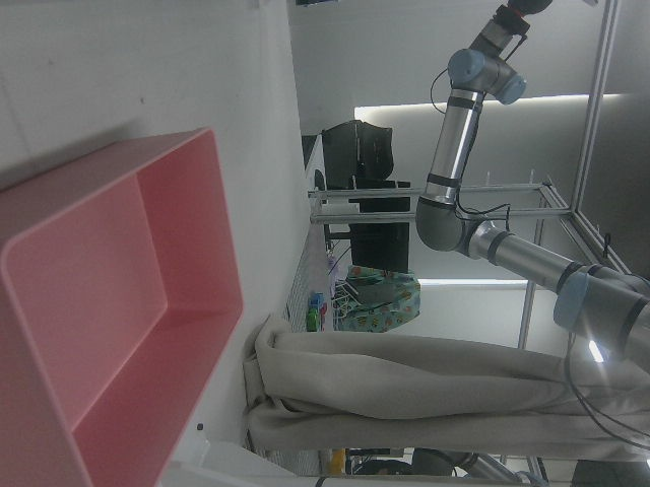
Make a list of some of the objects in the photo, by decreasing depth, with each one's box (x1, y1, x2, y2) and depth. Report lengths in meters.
- metal frame: [310, 0, 630, 475]; 1.479 m
- beige cloth: [245, 316, 650, 461]; 0.875 m
- pink plastic box: [0, 130, 243, 487]; 0.509 m

